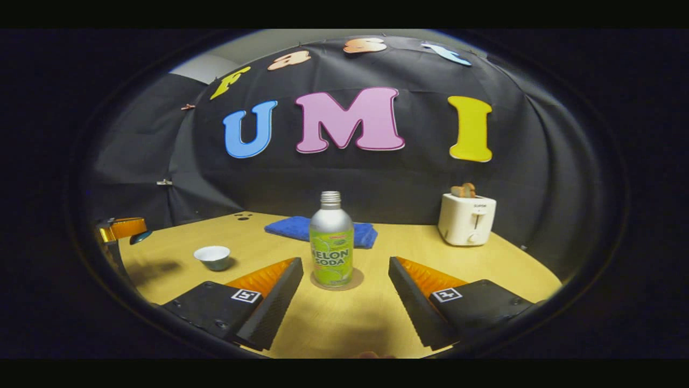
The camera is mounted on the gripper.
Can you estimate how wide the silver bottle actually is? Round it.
0.07 m.

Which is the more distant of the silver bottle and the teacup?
The teacup.

